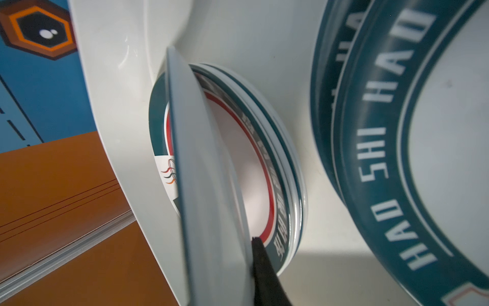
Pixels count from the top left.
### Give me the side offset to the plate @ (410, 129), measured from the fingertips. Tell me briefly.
74 millimeters right, more or less.

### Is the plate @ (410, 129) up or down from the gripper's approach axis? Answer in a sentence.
Move the gripper up.

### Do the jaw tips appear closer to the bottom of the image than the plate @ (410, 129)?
Yes.

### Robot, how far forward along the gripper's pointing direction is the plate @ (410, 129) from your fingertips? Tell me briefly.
6 millimeters from the fingertips.

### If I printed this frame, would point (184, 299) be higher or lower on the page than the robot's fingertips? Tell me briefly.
Point (184, 299) is lower in the frame.

